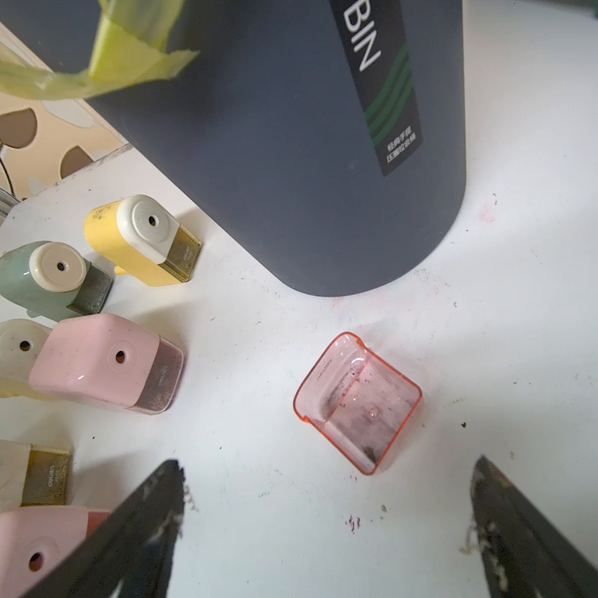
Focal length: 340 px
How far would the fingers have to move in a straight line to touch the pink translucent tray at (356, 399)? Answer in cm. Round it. 12 cm.
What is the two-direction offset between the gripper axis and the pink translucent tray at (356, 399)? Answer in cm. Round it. 2 cm right; 7 cm down.
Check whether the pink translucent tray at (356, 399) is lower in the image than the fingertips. No.
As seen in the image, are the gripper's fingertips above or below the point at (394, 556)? Above.
